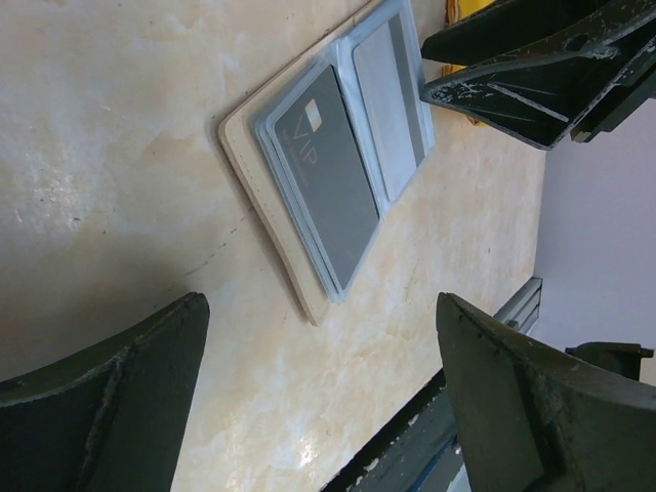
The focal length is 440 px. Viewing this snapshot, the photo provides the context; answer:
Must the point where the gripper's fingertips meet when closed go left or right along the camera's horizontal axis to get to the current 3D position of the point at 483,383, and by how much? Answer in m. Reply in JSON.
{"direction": "right", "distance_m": 0.040}

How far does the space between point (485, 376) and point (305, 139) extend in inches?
4.25

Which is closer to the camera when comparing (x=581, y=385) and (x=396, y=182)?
(x=581, y=385)

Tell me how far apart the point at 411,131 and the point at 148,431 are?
20.9cm

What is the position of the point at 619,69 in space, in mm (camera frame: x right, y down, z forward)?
(136, -82, 207)

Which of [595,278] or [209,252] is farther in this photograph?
[595,278]

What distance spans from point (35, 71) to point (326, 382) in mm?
183

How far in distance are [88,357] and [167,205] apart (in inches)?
2.37

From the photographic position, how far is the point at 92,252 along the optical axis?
4.71 inches

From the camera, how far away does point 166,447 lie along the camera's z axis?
0.11 meters

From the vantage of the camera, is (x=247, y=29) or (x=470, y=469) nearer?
(x=470, y=469)

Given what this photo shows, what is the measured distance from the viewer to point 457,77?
0.781 ft

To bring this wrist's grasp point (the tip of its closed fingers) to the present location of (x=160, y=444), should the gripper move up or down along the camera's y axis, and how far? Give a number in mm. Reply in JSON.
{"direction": "down", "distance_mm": 28}

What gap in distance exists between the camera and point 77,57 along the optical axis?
0.11 metres

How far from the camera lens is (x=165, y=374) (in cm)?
10.8

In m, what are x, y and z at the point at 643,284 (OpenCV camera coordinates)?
(0.494, 0.060, 0.698)

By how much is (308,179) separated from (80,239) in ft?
0.28

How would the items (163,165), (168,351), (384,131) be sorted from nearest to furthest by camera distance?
(168,351) → (163,165) → (384,131)

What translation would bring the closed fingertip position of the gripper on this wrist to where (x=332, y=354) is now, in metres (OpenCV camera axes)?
(0.005, 0.037, 0.082)

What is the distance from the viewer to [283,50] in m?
0.17

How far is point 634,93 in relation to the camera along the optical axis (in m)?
0.22

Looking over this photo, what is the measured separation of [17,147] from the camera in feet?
0.33

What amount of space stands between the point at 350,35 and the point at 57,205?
0.14 meters

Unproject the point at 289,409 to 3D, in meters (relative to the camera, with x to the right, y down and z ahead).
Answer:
(-0.018, 0.076, 0.205)

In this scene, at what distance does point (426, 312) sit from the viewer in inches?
13.27

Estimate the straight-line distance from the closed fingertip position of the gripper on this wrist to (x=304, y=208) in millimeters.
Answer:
43

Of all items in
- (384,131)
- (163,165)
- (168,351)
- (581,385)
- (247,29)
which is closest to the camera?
(581,385)
